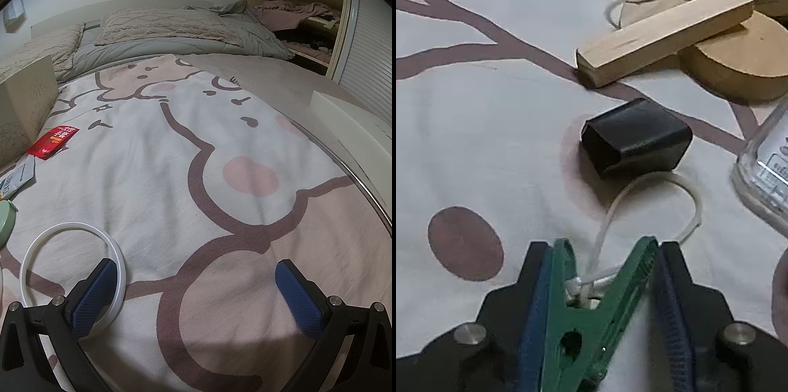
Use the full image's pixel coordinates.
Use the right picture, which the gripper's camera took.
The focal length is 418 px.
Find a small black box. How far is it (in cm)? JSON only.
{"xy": [636, 137], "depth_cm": 13.5}
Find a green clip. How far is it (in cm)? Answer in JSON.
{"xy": [592, 324], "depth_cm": 9.9}
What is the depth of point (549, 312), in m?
0.102
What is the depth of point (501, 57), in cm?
18.0
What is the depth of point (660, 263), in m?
0.112
